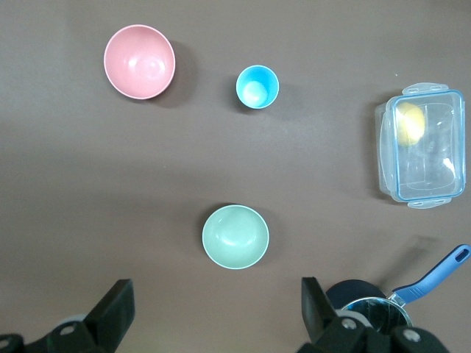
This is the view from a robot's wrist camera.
- Can you tell how far the blue bowl near (257,86) is from the camera?
- about 577 mm
- How far should the jaws open to grab the blue bowl near (257,86)?
- about 82 mm
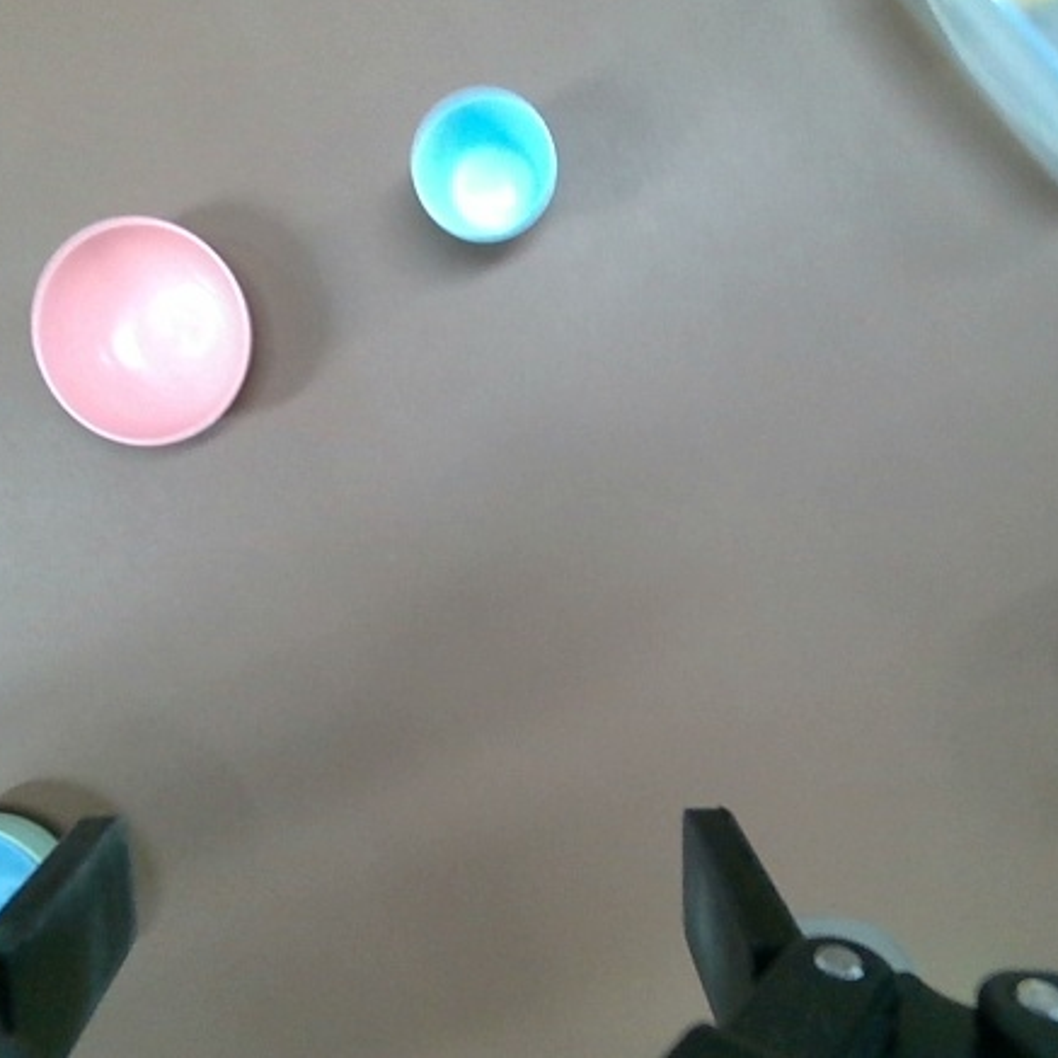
- Can you tell how far the blue bowl near (485,161) is from the camera?
- about 565 mm
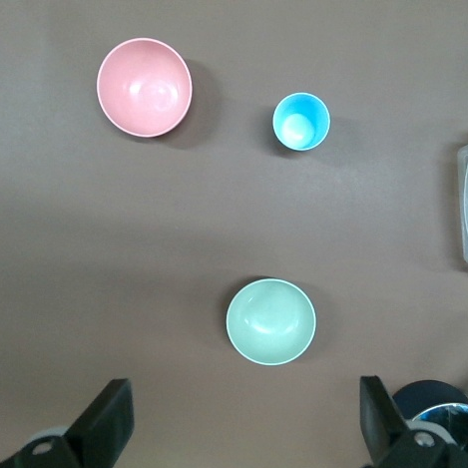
- Can you tell how far the blue bowl near (302,117) is from the camera?
- about 586 mm
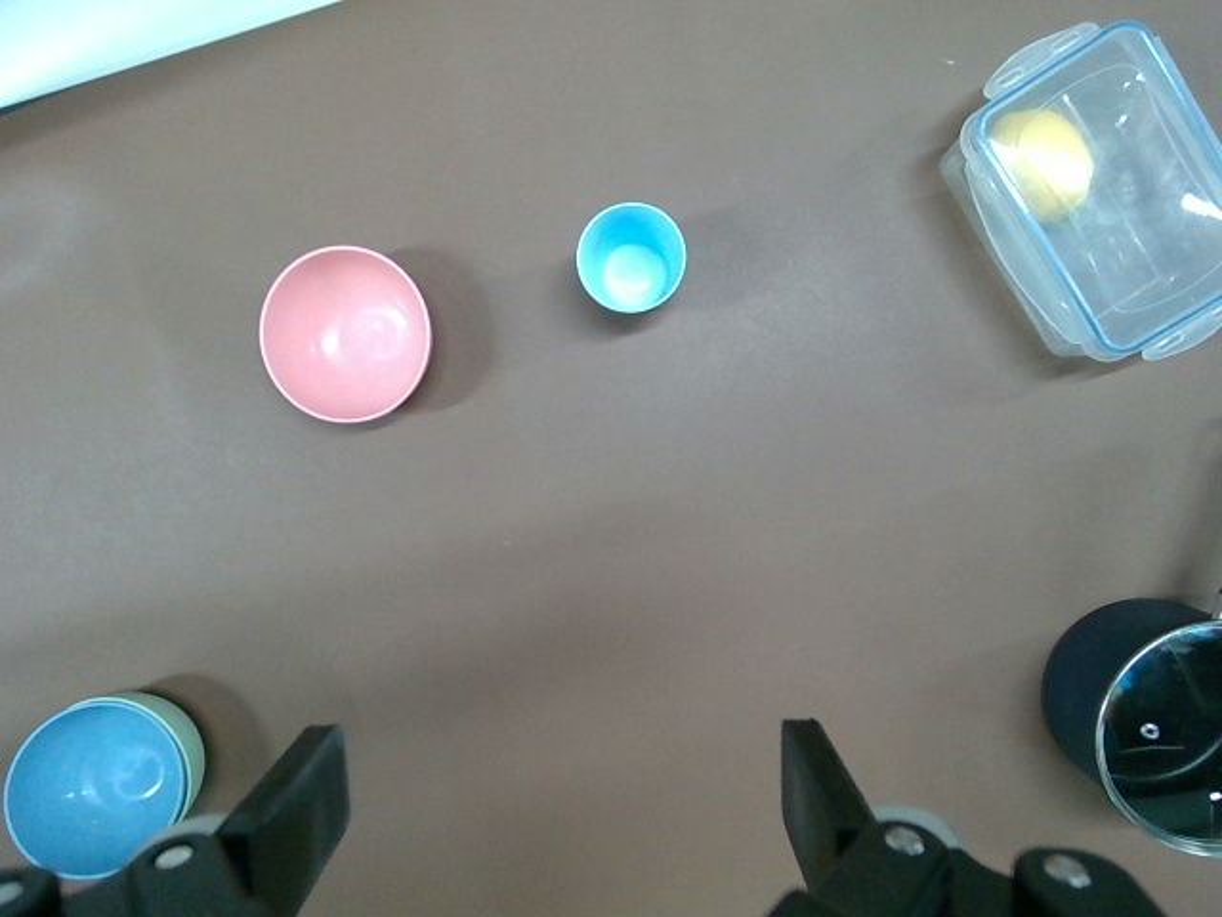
- Can you tell how far the blue bowl near (631,249) is from the camera?
- about 586 mm
